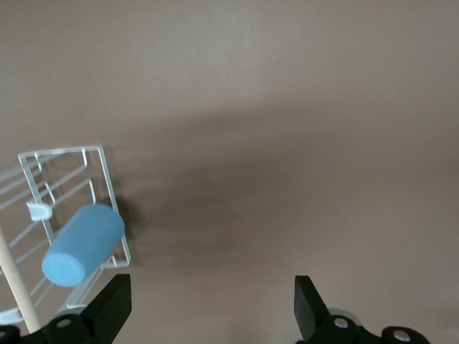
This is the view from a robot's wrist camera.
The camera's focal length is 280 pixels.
Prompt: How far do I shift left or right to line up with the light-blue cup in cm? Tell me briefly.
Response: From here, 18.7cm to the left.

Prompt: Tell me how much farther the gripper must advance to line up with the light-blue cup. I need it in cm. Answer in a sentence.
Response: I'd say 22.0cm.

